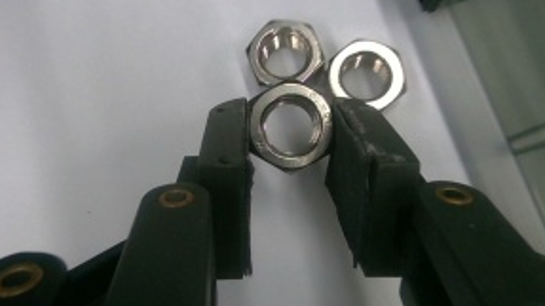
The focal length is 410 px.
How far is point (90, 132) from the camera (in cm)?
13.2
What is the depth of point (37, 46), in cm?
14.0
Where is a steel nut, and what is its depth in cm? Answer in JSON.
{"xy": [285, 35], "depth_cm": 12.2}
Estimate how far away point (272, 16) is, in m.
0.133
